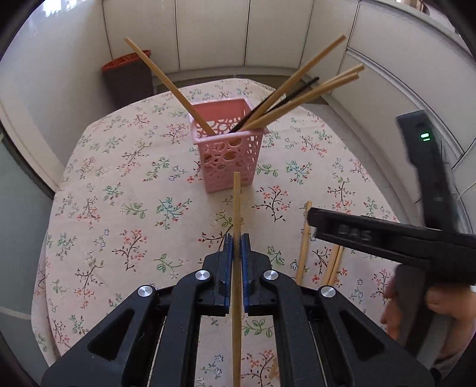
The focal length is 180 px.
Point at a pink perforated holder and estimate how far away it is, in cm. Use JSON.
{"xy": [225, 153], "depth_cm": 19.0}
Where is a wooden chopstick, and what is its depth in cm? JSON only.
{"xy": [305, 242], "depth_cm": 21.7}
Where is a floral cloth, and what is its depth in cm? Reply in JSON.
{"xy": [134, 218], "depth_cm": 22.2}
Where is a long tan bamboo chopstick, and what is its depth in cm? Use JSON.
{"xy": [202, 123], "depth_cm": 18.4}
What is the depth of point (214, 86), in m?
0.39
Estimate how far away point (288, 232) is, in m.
0.23
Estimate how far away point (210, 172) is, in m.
0.21
